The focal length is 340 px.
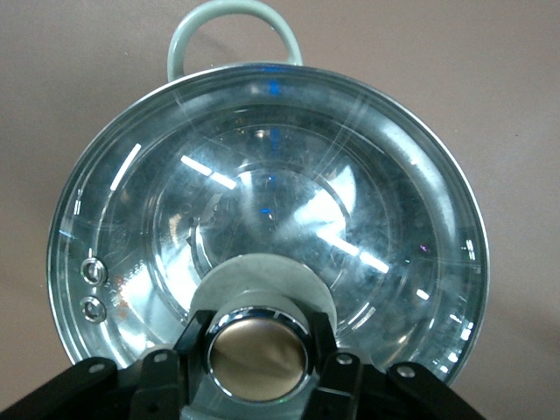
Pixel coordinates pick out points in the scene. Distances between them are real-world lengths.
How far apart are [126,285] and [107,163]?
0.076m

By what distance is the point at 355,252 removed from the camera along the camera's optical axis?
224mm

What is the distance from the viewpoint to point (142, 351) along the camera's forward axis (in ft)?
0.684

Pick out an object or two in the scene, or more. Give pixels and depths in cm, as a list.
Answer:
- lid [262, 202]: 22.1 cm
- tan knob [259, 352]: 13.3 cm

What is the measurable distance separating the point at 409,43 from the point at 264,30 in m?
0.122

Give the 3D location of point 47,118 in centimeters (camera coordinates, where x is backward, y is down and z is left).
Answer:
(-29.4, -8.3, 20.6)

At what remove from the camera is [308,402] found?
0.286 ft

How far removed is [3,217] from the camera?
1.030ft

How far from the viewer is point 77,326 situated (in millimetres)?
189

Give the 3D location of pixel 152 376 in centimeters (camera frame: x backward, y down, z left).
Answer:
(-10.3, 5.0, 4.0)

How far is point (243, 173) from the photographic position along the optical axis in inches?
8.38

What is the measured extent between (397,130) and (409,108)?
0.474 feet

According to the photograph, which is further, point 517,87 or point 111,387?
point 517,87

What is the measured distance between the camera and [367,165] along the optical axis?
0.194 meters

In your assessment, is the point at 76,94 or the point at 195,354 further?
the point at 76,94

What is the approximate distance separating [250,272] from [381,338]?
113 millimetres

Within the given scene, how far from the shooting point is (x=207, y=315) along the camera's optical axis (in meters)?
0.152

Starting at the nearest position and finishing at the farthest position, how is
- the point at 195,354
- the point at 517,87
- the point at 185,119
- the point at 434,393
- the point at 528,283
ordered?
1. the point at 434,393
2. the point at 195,354
3. the point at 185,119
4. the point at 517,87
5. the point at 528,283
